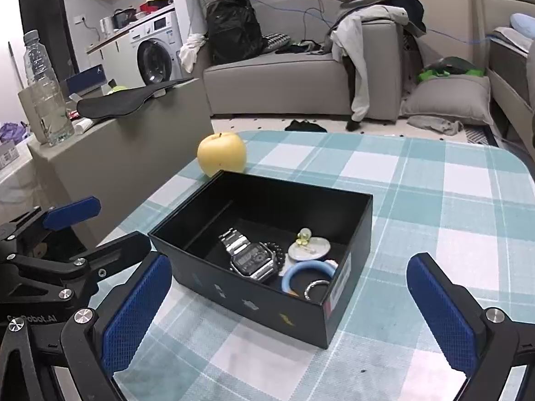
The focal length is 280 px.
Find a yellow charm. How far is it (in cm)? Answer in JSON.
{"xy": [304, 234], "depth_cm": 28.6}
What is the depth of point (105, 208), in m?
0.405
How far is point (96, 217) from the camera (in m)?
0.392
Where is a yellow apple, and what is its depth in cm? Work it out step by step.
Location: (222, 155)
Edge pixels: (196, 157), (246, 150)
Span in pixels = √((246 - 196)² + (157 - 150)²) = 50 px
Real span ≈ 7.6 cm
Depth = focal length × real span / span in pixels = 280 × 7.6 / 50 = 42.6 cm
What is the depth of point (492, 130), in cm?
112.4
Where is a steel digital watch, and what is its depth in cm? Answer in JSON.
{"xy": [247, 256], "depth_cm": 26.1}
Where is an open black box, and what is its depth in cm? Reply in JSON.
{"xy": [246, 301], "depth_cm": 20.1}
